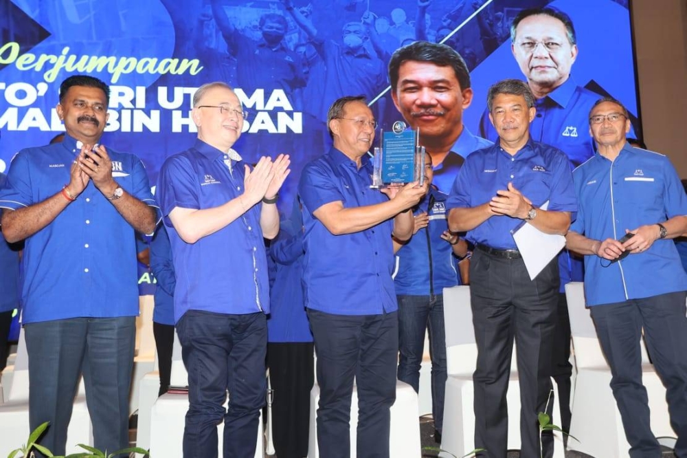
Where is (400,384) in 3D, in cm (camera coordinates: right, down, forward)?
(30, 82, 339)

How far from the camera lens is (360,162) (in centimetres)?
322

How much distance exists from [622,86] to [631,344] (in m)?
3.16

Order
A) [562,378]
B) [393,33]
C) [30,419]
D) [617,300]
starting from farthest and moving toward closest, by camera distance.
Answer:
1. [393,33]
2. [562,378]
3. [617,300]
4. [30,419]

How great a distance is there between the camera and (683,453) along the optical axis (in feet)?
10.3

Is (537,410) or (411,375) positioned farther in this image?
(411,375)

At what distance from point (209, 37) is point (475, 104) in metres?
2.24

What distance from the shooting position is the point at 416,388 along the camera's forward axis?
408 centimetres

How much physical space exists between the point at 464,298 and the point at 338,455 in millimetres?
1357

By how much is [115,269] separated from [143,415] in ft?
3.95

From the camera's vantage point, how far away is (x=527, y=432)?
301 cm

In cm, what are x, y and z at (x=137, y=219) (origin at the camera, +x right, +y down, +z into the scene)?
(-89, -4, 278)

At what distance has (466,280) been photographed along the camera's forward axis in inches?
191

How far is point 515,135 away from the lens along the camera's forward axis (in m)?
3.14

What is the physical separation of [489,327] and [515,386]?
0.61 m

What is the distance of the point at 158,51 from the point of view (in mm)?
5027

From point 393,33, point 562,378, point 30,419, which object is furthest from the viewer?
point 393,33

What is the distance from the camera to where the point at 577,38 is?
18.4 ft

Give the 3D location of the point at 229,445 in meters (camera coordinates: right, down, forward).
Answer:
(-0.48, 0.90, 2.69)

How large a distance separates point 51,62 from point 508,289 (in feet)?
12.7

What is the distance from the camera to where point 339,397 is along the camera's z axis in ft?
9.48

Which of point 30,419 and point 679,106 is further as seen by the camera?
point 679,106

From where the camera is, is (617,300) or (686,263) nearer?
(617,300)
